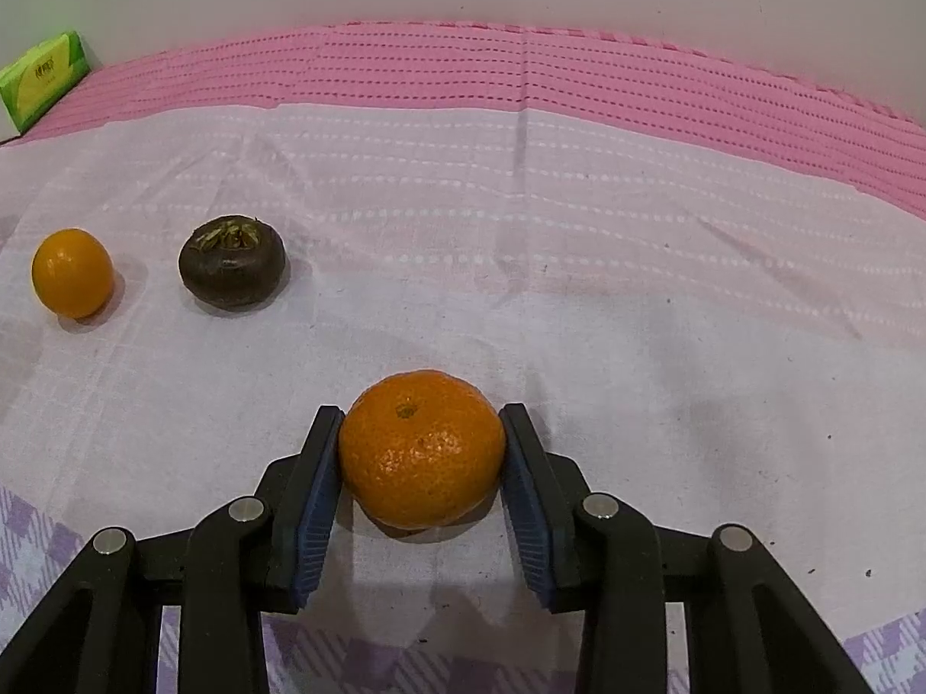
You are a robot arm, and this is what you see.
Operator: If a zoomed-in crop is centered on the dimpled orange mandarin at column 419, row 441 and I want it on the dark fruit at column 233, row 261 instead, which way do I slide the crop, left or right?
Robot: Left
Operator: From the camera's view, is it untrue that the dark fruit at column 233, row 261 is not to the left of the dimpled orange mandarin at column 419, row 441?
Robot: Yes
